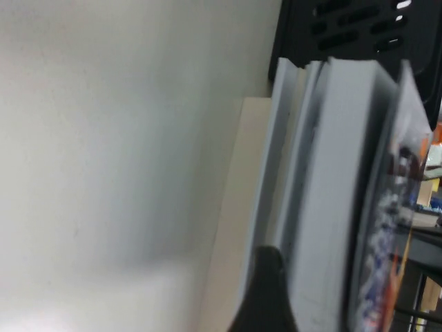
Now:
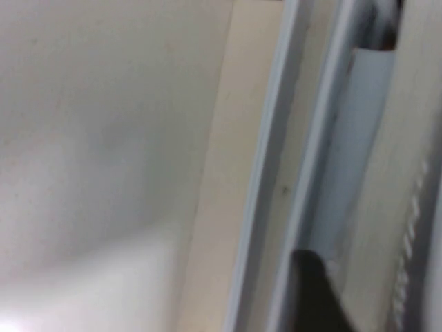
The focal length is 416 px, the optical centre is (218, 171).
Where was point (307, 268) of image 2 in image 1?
on the gripper
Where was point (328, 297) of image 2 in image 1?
on the gripper
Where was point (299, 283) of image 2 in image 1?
on the gripper
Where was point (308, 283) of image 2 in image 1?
on the gripper
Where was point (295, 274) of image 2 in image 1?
on the gripper
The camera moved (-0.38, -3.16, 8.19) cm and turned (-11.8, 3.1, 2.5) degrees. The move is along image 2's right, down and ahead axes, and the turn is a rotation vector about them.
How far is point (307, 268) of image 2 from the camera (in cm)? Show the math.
In image 1: it moves with the camera, so can't triangulate
Depth by eye: about 9.5 cm
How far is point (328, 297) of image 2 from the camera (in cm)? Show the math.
In image 1: it moves with the camera, so can't triangulate
Depth by eye: about 8.3 cm
